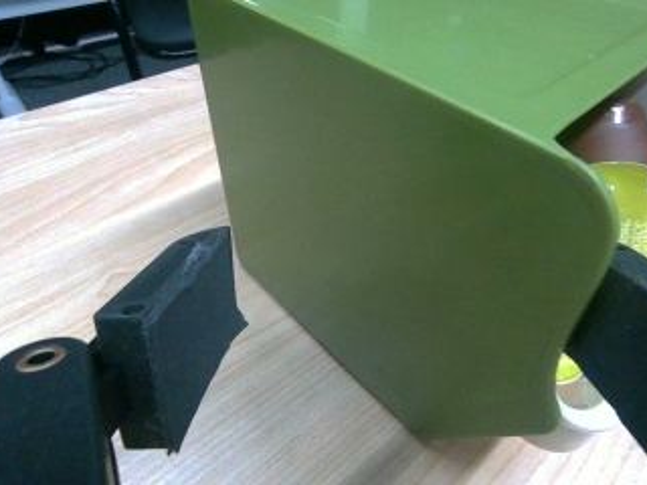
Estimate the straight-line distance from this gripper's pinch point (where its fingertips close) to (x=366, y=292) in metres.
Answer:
0.025

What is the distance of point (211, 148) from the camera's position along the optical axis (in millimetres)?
293

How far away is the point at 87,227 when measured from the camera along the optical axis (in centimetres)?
24.1

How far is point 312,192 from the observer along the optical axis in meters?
0.134

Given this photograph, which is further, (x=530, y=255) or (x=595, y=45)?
(x=595, y=45)

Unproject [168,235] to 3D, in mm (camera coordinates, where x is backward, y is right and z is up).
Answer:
(-236, -81, 4)

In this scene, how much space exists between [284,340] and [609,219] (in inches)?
5.81

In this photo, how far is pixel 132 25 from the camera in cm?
91.8

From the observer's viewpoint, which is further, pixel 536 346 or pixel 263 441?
pixel 263 441

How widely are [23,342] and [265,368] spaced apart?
0.103 metres

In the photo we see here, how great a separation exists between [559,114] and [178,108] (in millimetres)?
302

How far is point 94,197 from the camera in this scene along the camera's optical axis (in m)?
0.259

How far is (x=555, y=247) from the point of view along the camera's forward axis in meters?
0.076

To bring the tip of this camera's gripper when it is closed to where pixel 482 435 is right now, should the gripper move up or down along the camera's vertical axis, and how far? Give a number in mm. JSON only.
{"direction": "down", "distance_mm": 48}

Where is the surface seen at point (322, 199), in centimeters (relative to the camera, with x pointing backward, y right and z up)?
(-13.1, 0.0, 1.3)

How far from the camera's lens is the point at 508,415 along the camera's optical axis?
10.9 cm

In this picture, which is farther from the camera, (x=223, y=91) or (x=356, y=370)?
(x=356, y=370)

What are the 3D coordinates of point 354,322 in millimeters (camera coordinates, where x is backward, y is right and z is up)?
(-152, 11, -28)

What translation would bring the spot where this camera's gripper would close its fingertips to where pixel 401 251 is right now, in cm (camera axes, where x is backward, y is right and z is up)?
(0.0, 0.3, 0.5)

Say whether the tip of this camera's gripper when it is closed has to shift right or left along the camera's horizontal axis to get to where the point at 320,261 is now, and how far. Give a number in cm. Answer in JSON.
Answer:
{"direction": "left", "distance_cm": 1.8}

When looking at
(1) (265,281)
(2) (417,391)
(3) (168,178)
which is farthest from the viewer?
(3) (168,178)

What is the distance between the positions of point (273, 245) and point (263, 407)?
6.3 cm

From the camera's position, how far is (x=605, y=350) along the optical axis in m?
0.074

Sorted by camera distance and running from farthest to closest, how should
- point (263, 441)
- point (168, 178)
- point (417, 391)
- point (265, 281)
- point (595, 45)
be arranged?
point (168, 178)
point (265, 281)
point (263, 441)
point (417, 391)
point (595, 45)

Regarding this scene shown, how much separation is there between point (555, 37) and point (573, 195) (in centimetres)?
6.7

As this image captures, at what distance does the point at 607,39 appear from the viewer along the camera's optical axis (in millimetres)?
112

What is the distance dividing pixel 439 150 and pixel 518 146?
0.018m
